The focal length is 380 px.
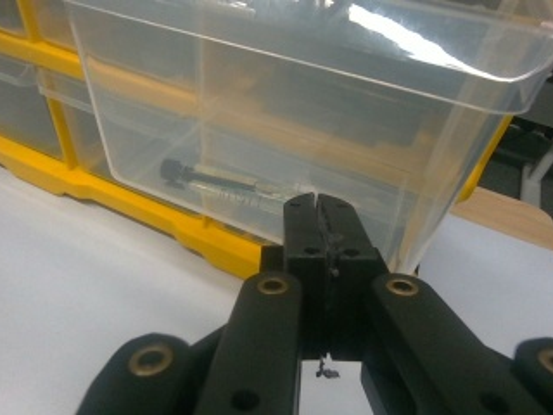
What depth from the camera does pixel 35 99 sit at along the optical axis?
260 mm

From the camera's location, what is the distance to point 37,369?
0.20 metres

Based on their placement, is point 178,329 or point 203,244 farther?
point 203,244

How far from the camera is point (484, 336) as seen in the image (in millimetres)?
247

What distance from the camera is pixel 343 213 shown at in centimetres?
10.1

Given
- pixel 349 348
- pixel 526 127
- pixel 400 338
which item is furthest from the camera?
pixel 526 127

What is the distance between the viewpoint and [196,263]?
0.27 metres

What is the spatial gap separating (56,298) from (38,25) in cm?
16.5

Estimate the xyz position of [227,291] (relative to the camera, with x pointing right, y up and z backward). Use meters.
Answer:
(-0.033, -0.056, -0.252)

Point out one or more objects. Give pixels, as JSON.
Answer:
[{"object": "clear drawer", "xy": [301, 104]}]

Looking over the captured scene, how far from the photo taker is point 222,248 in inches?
9.84

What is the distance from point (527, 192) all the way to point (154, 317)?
160.7 cm

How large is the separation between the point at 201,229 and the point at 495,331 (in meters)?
0.21

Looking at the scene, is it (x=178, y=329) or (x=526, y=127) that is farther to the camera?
(x=526, y=127)

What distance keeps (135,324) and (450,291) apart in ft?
0.71

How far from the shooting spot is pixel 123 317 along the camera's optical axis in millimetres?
230

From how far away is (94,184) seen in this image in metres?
0.28

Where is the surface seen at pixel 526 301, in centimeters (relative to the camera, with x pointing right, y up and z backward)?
(18.2, -6.9, -27.2)
